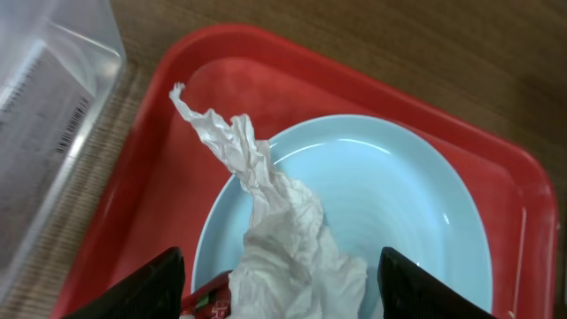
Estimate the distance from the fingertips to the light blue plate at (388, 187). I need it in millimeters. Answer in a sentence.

The straight-line distance between the gripper tips and the light blue plate at (388, 187) is 121 millimeters.

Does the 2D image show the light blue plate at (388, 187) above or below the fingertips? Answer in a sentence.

The light blue plate at (388, 187) appears above the fingertips in the 2D image.

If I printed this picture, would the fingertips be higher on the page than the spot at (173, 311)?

Yes.

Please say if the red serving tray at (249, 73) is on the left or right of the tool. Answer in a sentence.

With the gripper as reference, the red serving tray at (249, 73) sits to the left.

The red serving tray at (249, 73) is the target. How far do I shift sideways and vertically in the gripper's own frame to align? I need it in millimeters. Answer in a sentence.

To line the gripper up with the red serving tray at (249, 73) in its own frame, it should move 21 millimeters left and 41 millimeters up.

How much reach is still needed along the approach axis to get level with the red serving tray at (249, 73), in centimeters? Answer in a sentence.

Depth-wise, along the approach, the red serving tray at (249, 73) lies in front of the fingers by 11.7 centimeters.

